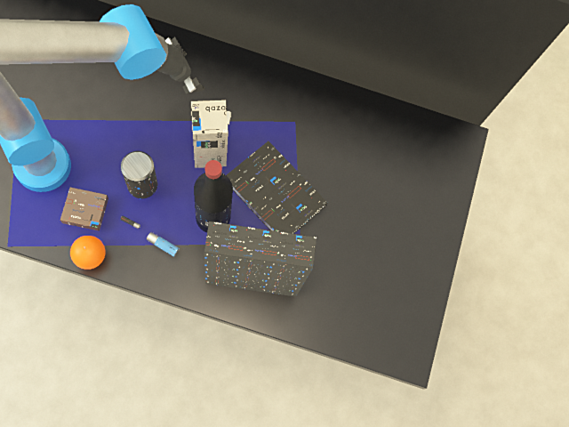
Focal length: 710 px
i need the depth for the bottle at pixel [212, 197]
134 centimeters
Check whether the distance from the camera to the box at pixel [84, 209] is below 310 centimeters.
yes
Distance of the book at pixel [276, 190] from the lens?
156 centimeters
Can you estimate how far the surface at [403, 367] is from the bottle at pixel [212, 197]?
55 centimeters
